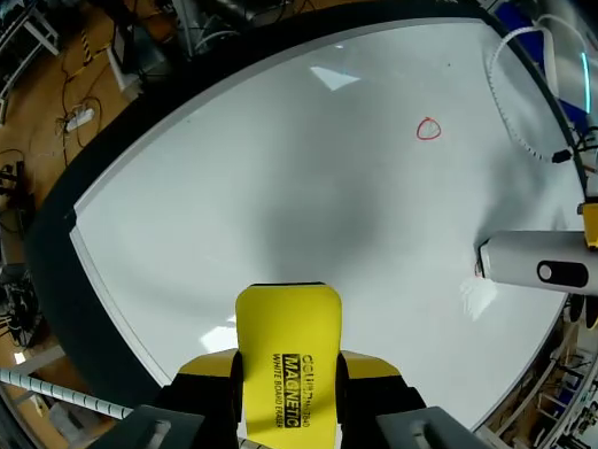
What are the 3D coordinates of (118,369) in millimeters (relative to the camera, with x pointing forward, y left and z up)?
(172, 196, -151)

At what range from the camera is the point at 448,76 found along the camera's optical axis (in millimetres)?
237

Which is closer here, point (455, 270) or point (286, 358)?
point (286, 358)

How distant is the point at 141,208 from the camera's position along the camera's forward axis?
7.52 inches

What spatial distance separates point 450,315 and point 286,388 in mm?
208

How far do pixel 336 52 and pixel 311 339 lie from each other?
0.28 meters

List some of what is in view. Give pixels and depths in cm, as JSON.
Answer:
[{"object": "yellow eraser", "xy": [286, 357], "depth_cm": 9.0}]

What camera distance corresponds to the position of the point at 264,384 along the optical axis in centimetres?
8.8

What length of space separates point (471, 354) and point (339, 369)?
0.812 feet

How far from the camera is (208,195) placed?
0.20m

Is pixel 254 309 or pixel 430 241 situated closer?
pixel 254 309

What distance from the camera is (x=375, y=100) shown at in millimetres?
220

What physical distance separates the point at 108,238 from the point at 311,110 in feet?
0.77

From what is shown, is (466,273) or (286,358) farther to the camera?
(466,273)

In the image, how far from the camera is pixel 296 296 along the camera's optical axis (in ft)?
0.32

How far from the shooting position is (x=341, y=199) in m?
0.21

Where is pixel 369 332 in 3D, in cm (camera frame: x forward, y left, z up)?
(19.9, -6.5, -9.7)

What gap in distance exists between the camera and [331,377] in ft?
0.29
